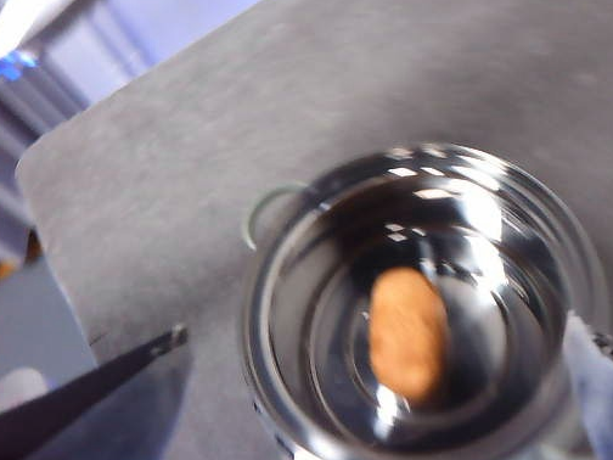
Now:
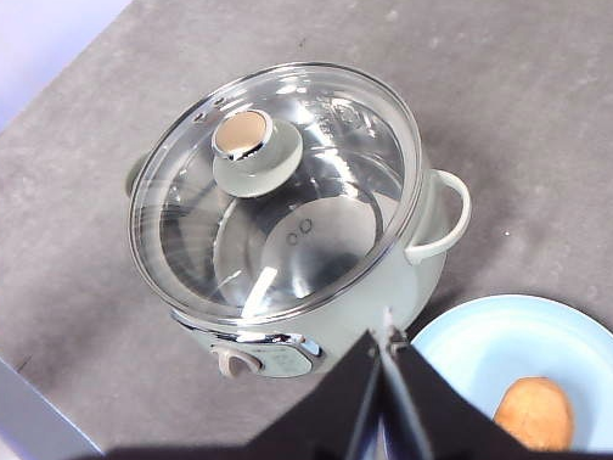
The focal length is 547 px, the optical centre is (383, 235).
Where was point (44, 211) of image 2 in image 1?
[162, 178]
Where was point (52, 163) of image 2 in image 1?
[183, 128]
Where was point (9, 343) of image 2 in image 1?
[90, 310]
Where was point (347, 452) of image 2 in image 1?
on the gripper
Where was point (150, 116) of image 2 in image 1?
[291, 109]
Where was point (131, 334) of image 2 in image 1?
[208, 350]
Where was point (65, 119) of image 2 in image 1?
[207, 83]
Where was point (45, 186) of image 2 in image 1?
[170, 151]
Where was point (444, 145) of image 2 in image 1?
[603, 262]
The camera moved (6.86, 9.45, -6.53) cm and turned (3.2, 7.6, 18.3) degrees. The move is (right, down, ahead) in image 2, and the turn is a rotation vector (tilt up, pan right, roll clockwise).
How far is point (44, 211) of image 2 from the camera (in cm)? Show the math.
Same point in image 1: (162, 178)
Lens distortion: small
With the camera's turn undone = (162, 178) rotated by (-3.2, -7.6, -18.3) degrees = (71, 294)
Parallax in y = 294 − 211 = 83 px
Pixels from centre = 294 − 235 = 59 px
Depth = (focal length × move down − pixels from centre × move ahead) / parallax = (547 × 9.45 − 59 × (-6.53)) / 83 = (5169.15 − (-385.27)) / 83 = 5554.42 / 83 = 66.9 cm
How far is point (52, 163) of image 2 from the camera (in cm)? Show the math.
Same point in image 1: (183, 128)
Lens distortion: small
With the camera's turn undone = (183, 128) rotated by (-3.2, -7.6, -18.3) degrees = (78, 237)
Parallax in y = 237 − 163 = 74 px
Pixels from centre = 237 − 235 = 2 px
Depth = (focal length × move down − pixels from centre × move ahead) / parallax = (547 × 9.45 − 2 × (-6.53)) / 74 = (5169.15 − (-13.06)) / 74 = 5182.21 / 74 = 70.0 cm
